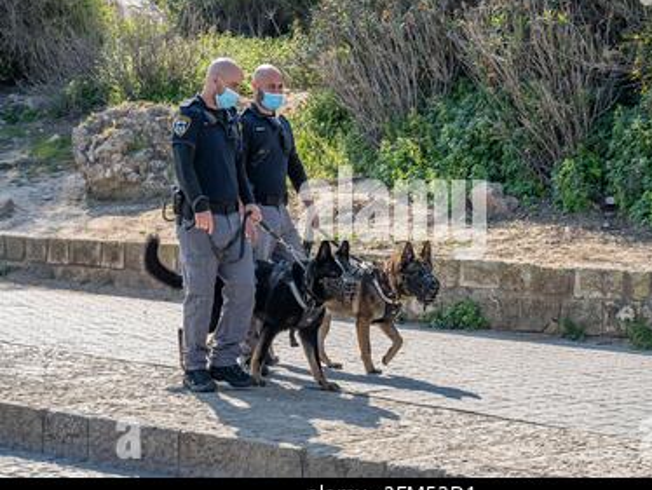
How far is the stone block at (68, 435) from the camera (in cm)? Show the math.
Edges: (65, 412), (65, 458)
True size ≈ 26.0 cm
Size in the image = 458 − 412 = 46 px
Focal length ≈ 1570 px
Distance = focal length × true size ÷ size in the image = 1570 × 26.0 ÷ 46 = 887.4 cm
